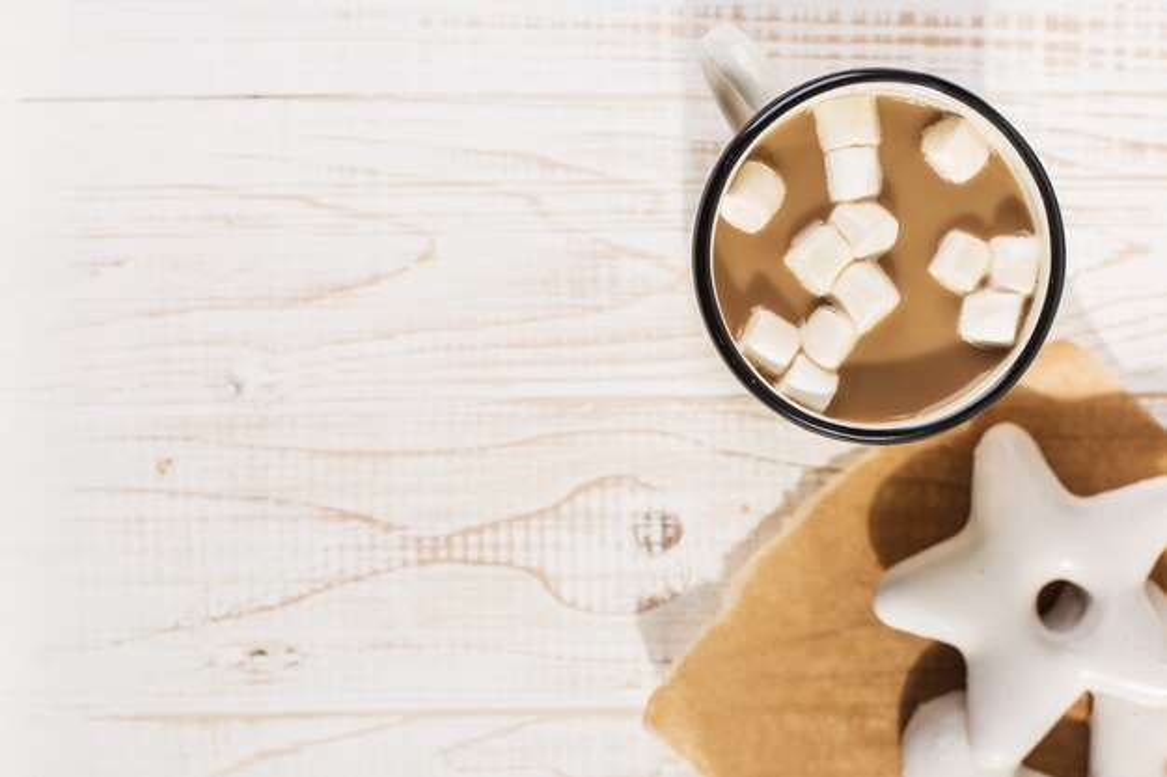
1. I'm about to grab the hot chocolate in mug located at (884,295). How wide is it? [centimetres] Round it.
Around 9 cm
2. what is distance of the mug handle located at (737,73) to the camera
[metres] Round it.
Around 0.42 m
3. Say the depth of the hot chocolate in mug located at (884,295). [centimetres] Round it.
Around 42 cm
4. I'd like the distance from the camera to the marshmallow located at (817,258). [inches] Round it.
Around 16 in
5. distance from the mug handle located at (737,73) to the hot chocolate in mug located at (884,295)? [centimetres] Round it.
Around 6 cm
